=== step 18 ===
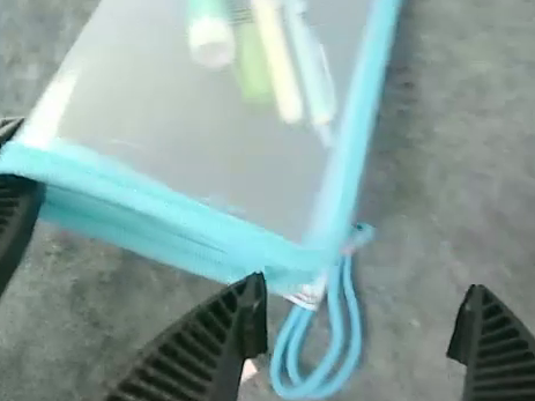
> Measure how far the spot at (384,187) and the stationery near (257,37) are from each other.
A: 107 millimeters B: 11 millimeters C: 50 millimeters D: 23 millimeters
A
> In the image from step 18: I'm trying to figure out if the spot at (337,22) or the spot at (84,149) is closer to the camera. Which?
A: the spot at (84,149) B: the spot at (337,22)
A
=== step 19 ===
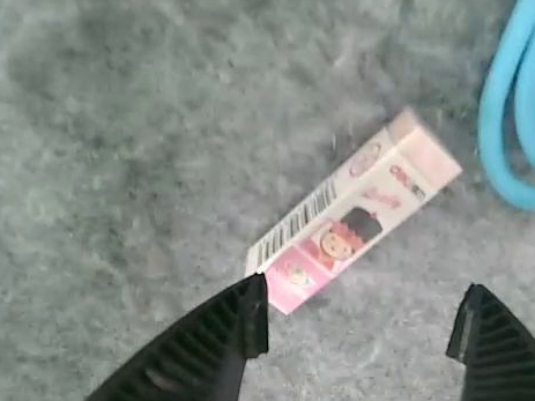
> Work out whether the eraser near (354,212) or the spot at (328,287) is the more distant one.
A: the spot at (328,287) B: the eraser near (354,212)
A
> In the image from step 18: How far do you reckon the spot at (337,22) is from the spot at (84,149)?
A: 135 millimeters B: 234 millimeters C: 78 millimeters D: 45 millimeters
A
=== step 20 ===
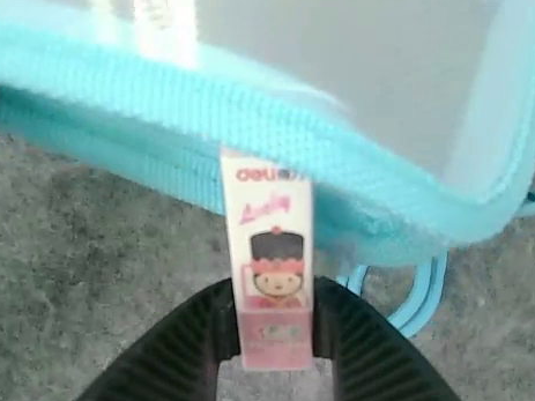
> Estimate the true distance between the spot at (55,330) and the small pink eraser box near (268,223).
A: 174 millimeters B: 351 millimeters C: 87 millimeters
A
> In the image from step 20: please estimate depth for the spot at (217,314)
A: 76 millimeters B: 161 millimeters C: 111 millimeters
C
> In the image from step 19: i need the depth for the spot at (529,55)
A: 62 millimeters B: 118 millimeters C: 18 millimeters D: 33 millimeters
B
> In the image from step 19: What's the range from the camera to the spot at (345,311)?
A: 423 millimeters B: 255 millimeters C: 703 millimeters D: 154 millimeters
D
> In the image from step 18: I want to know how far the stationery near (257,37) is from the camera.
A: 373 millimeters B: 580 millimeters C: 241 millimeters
C
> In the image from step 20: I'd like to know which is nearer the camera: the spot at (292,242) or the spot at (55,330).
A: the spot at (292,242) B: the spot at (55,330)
A
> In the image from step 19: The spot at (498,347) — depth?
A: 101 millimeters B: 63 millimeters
A
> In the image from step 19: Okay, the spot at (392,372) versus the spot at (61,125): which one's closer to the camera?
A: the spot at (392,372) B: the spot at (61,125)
B
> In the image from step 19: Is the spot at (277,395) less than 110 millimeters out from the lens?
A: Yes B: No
B
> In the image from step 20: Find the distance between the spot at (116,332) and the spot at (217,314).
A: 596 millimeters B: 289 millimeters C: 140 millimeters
C
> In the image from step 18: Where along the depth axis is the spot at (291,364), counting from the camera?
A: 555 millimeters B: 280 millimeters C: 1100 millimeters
B
